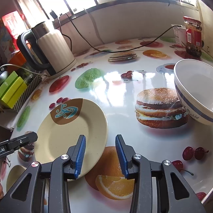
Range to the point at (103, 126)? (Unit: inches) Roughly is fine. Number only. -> 5
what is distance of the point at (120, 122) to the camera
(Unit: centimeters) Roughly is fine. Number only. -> 15
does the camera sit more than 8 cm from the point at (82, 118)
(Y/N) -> Y
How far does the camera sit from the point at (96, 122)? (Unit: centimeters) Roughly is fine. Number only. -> 14
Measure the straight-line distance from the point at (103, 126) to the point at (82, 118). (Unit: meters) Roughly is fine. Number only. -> 0.05
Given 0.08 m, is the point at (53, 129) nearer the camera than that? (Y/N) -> N
